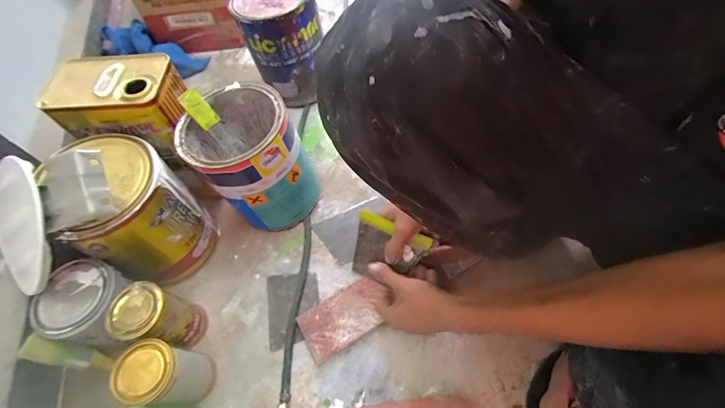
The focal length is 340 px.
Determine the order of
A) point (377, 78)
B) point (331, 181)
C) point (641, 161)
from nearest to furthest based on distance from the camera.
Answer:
point (377, 78) → point (641, 161) → point (331, 181)

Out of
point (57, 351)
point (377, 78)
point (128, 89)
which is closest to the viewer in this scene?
point (377, 78)

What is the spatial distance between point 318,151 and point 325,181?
7.9cm

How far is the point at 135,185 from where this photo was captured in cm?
44.4

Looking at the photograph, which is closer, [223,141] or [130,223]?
[130,223]

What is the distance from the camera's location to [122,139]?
1.596ft

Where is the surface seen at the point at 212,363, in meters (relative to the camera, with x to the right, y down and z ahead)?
(-0.226, 0.239, 0.514)

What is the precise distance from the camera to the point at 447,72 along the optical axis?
191 mm

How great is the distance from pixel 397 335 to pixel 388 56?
1.477 feet

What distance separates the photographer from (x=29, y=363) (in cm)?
40.6

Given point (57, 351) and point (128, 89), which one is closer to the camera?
point (57, 351)

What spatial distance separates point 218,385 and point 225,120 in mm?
416

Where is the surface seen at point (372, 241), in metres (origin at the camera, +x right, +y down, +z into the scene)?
(0.015, 0.056, 0.510)

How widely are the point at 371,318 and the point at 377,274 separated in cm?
8.7

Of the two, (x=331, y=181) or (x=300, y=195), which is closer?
(x=300, y=195)

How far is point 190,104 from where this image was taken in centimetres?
50.1

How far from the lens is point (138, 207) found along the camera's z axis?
17.14 inches

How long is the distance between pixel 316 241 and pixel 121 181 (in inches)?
11.88

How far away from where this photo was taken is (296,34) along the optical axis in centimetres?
63.6

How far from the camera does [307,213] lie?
63.5cm

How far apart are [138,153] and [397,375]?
0.487 meters

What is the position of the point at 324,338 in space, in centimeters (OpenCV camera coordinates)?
(-5.8, 20.4, 51.7)

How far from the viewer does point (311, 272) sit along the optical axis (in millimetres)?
584
